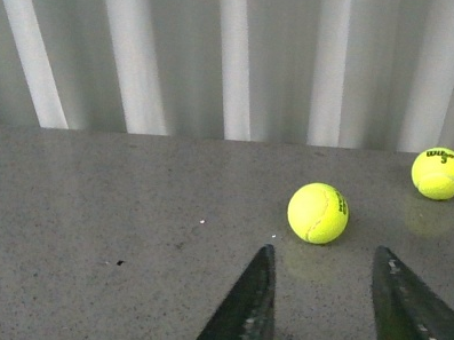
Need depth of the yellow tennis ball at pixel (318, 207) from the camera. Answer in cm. 48.8 cm.
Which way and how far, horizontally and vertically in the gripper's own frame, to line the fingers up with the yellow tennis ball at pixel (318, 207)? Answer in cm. 3.7 cm to the right, 21.1 cm down.
